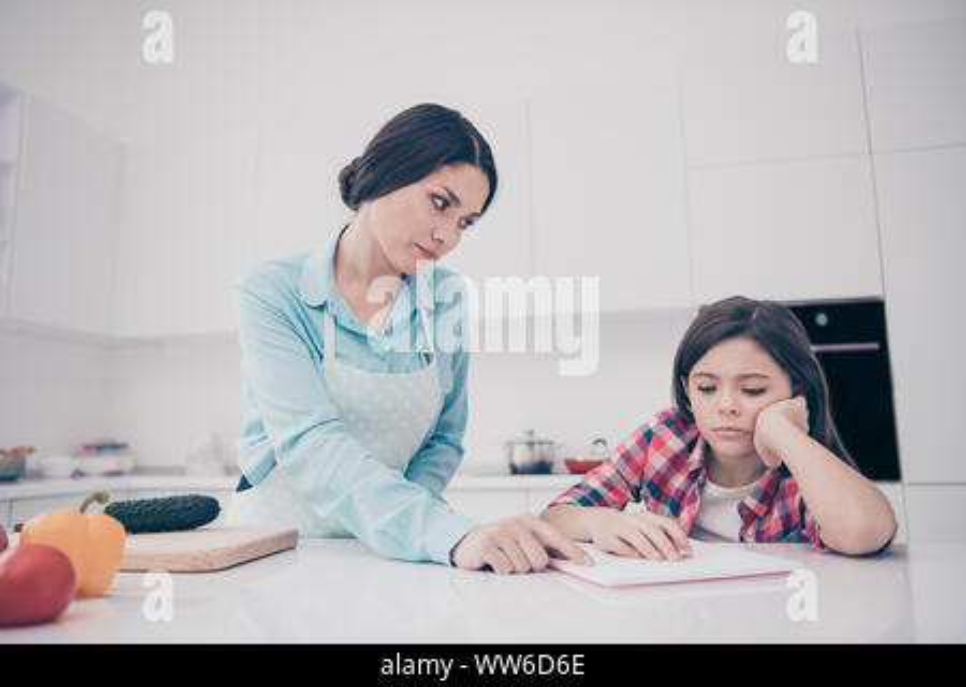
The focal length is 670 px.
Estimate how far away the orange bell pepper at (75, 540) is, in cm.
58.5
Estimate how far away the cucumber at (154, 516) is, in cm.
83.8
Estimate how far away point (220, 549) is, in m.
0.74
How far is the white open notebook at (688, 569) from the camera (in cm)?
64.9
